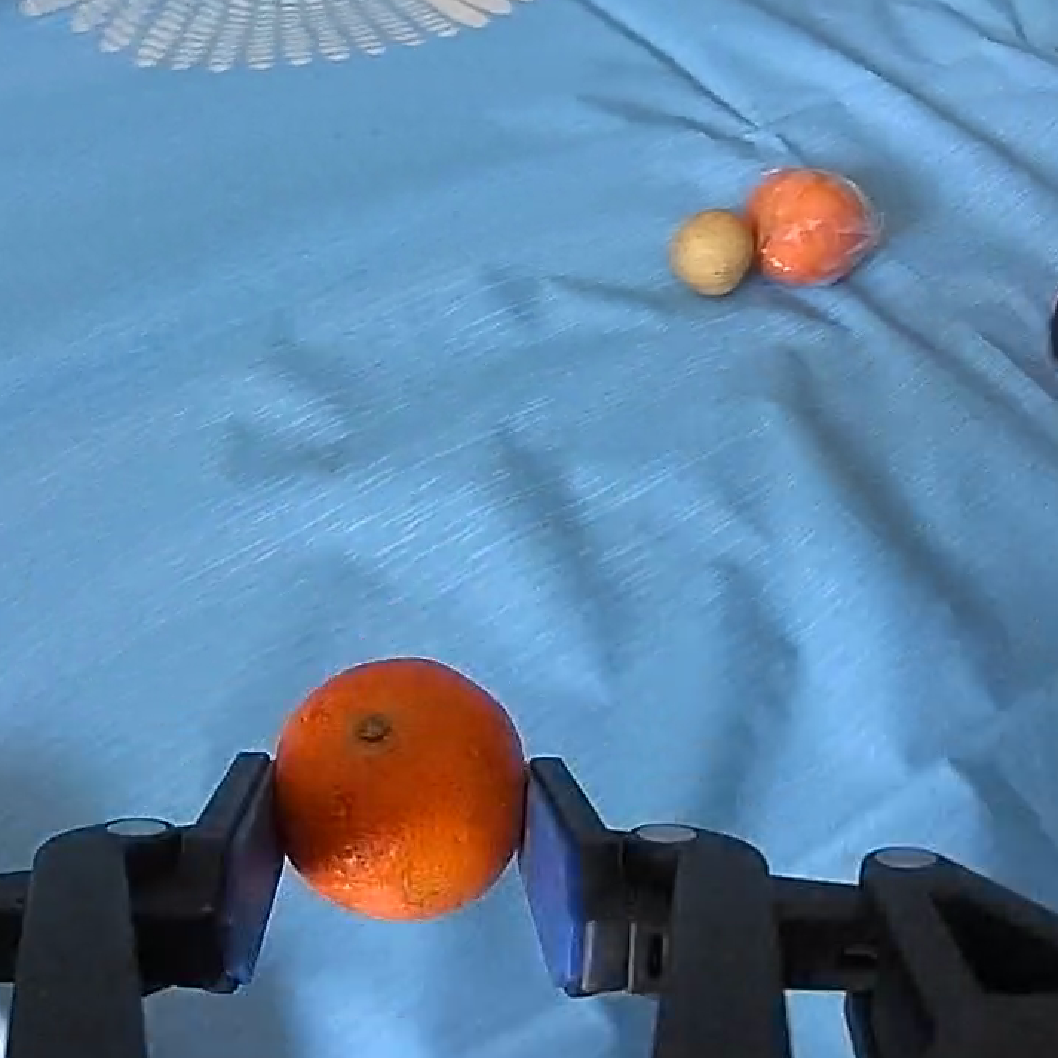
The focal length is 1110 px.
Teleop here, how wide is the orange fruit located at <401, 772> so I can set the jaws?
Something like 3.2 cm.

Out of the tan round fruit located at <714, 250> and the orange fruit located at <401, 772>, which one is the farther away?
The tan round fruit is deeper.

